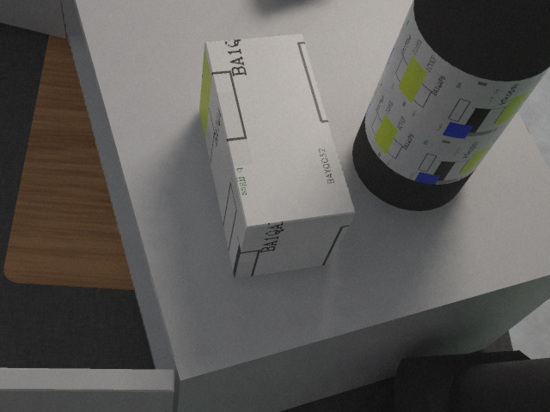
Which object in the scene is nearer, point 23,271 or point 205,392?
point 205,392

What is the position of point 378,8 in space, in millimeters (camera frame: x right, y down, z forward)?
(88, -168, 637)

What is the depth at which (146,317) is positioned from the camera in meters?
0.69

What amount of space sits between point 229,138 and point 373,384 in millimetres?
342

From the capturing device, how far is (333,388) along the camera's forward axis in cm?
66.1

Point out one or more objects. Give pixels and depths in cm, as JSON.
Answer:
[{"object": "box", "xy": [271, 155], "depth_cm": 46.0}]

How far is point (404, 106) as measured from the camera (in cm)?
46.4

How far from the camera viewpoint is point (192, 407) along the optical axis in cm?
54.5

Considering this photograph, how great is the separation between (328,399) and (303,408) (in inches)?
1.00

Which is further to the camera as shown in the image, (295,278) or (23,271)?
(23,271)

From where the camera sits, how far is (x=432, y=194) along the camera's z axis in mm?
526

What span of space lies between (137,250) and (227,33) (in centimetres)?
23.4

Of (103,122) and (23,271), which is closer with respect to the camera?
(23,271)

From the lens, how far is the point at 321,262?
0.51 meters

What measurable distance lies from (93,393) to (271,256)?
14.0cm

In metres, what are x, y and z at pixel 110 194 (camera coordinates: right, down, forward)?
(-0.164, -0.012, 0.740)

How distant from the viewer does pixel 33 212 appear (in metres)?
0.74

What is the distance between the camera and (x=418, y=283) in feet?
1.71
